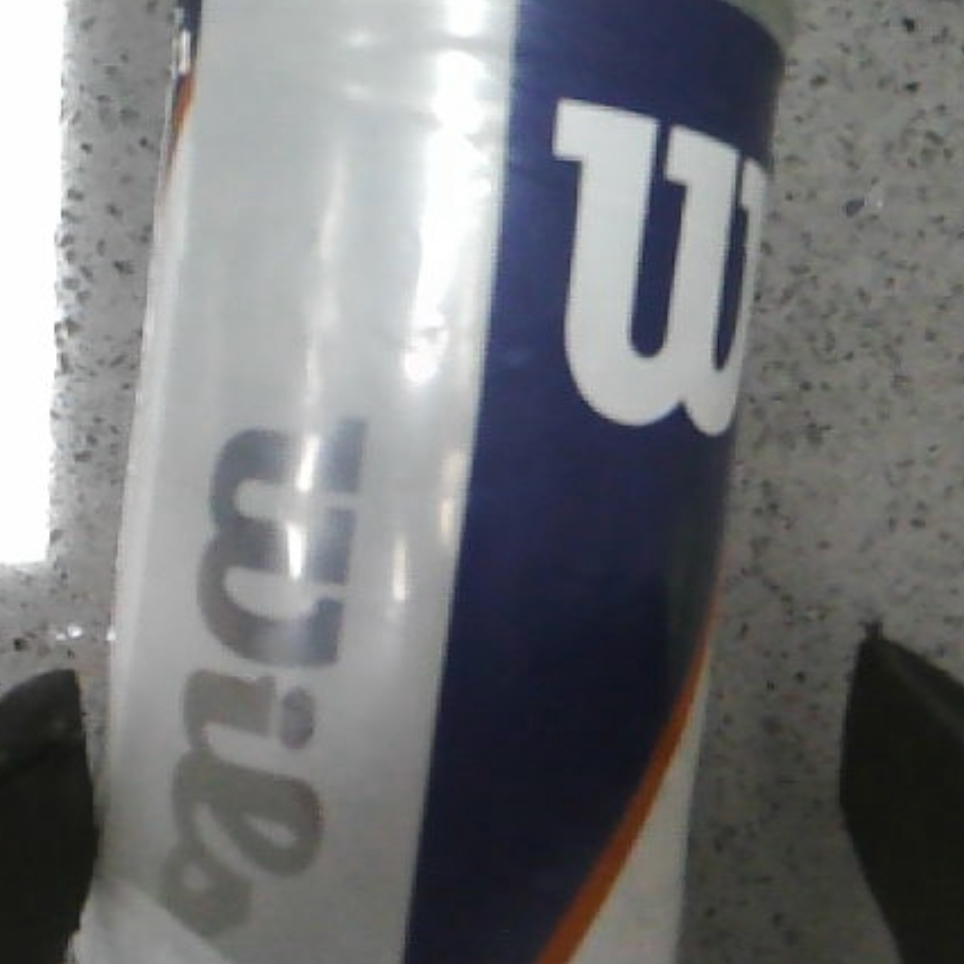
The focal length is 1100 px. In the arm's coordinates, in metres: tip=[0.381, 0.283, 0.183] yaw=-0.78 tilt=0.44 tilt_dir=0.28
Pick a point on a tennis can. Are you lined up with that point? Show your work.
Tennis can: at (467, 152)
Going straight down, the gripper lands at: (470, 736)
Gap right in the image ≈ -0.006 m
Gap up in the image ≈ 0.053 m
Image right, in the arm's axes = (cos(yaw), sin(yaw)) = (cos(-0.78), sin(-0.78)) = (0.711, -0.703)
Image up, in the arm's axes = (-sin(yaw), cos(yaw)) = (0.703, 0.711)
Move = gap right · image right + gap up · image up = -0.006 · (0.711, -0.703) + 0.053 · (0.703, 0.711) = (0.033, 0.042) m
Goal = tip + move = (0.381, 0.283) + (0.033, 0.042) = (0.414, 0.325) m
Distance to move = √(0.033² + 0.042²) = 0.053 m
Lined up (within 0.02 m)? 0.053 ≥ 0.02, so no
